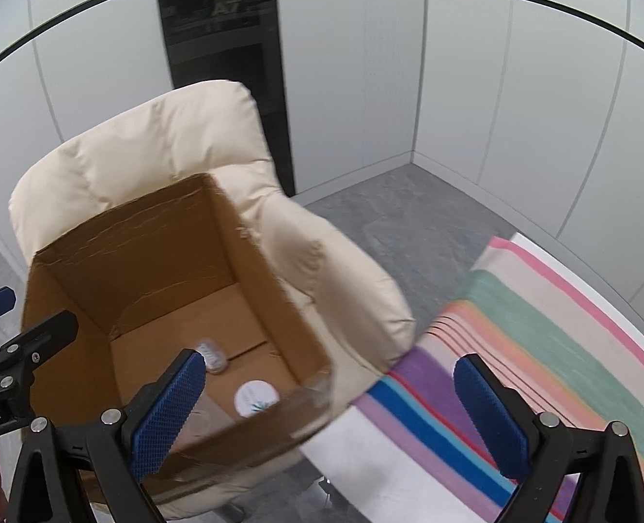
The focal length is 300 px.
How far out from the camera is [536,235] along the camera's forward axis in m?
1.10

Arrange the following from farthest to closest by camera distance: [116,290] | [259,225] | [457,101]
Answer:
[457,101] → [259,225] → [116,290]

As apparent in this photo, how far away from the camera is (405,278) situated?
102.8cm

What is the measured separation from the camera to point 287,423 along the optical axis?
0.21 m

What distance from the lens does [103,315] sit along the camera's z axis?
37.8 centimetres

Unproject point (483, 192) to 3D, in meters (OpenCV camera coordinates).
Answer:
(0.781, -0.339, 1.266)

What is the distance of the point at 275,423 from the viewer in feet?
0.63

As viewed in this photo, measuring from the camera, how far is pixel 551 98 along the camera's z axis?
2.442 ft

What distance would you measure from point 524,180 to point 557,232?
0.27 meters

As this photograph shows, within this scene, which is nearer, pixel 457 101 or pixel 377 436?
pixel 377 436

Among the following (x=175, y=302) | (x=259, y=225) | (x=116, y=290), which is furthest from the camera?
(x=259, y=225)

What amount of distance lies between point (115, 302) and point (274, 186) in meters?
0.33

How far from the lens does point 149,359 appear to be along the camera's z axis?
39.1cm

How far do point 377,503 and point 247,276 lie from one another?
0.31m

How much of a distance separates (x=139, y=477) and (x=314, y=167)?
1259 millimetres

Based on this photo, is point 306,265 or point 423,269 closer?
point 306,265

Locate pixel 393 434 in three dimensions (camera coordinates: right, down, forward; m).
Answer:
(0.080, 0.193, 0.286)

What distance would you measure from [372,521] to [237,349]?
294 millimetres

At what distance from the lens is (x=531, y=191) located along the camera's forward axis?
1.03m

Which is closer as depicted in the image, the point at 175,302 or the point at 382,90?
the point at 175,302

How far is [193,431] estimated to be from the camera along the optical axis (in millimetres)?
293

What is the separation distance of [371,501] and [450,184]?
1.49 meters

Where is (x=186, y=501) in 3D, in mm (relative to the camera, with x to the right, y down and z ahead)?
(-174, 303, 255)
